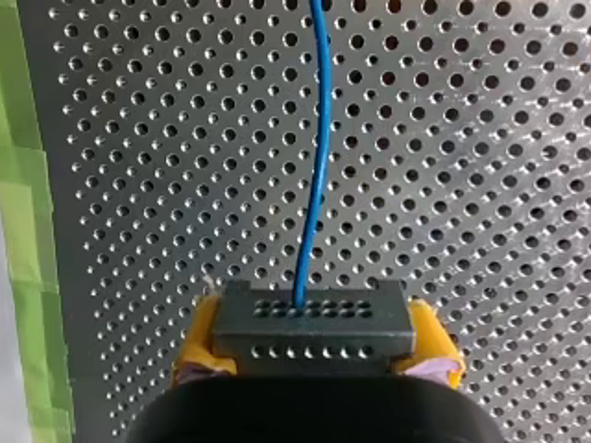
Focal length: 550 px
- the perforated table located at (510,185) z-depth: 0.35 metres.
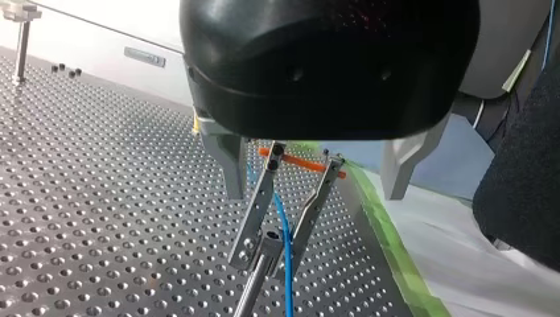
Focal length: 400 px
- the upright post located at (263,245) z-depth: 0.18 metres.
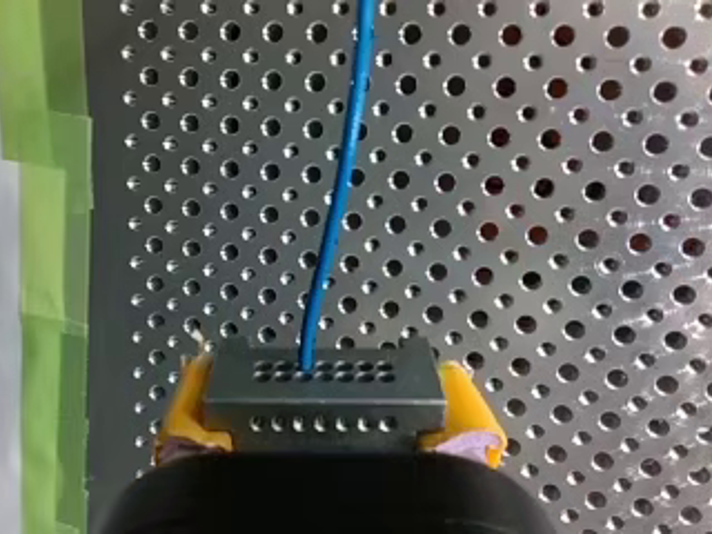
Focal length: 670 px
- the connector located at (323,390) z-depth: 0.12 metres.
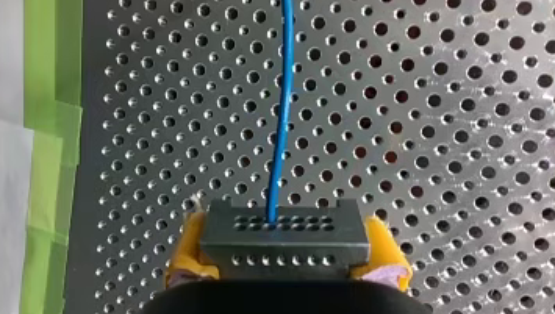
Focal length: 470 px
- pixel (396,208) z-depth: 0.32 metres.
